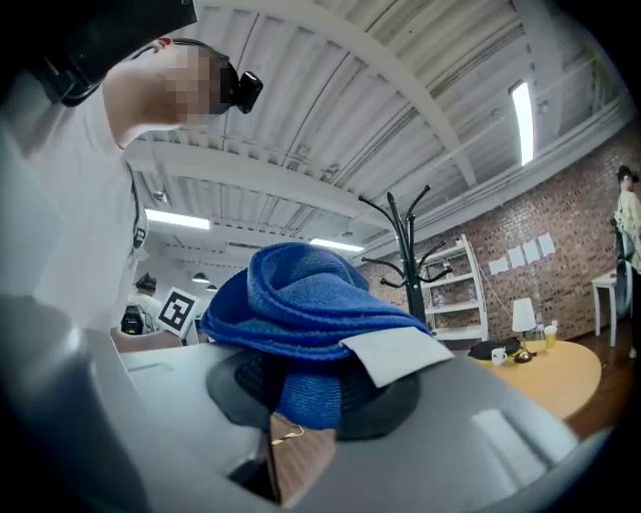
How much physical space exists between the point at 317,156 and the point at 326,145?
17.5 centimetres

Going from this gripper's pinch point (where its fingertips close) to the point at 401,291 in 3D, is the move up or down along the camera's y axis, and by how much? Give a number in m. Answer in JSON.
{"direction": "down", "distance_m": 0.777}

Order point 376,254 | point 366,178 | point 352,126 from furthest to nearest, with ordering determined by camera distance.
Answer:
point 376,254, point 366,178, point 352,126

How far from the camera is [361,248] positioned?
3.01 meters

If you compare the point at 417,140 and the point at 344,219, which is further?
the point at 344,219

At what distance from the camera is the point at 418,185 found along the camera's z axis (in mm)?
2080

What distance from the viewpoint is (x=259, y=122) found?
1162mm

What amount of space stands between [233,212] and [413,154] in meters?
2.98

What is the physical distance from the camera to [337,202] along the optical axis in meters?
2.00

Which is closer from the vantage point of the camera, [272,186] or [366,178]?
[272,186]

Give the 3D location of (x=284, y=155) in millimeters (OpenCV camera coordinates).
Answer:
(-404, -1139, 1585)

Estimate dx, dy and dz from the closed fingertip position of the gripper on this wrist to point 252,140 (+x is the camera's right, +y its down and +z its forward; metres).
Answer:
(-0.709, -1.260, 1.234)

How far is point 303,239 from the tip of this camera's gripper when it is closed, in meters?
3.75

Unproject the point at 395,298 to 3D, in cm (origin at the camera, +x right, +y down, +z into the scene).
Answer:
(166.5, 100.1, 304.9)

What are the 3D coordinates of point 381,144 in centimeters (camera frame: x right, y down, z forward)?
(71.3, -124.4, 146.1)

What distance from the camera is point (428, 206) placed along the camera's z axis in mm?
2594

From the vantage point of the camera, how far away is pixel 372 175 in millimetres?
1929

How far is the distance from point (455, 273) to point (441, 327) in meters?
0.98

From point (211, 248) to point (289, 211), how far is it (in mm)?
3052

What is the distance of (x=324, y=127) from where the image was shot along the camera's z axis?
128.5 centimetres

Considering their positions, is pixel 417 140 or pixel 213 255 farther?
pixel 213 255

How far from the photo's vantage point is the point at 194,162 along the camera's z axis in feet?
3.89

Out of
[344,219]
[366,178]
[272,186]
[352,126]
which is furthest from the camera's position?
[344,219]

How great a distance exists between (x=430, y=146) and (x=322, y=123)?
1.35m

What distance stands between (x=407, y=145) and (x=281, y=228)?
269.0 cm

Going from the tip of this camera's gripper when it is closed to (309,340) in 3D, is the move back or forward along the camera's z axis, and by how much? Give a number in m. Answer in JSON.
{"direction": "back", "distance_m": 0.041}

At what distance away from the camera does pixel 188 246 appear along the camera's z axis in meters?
3.71
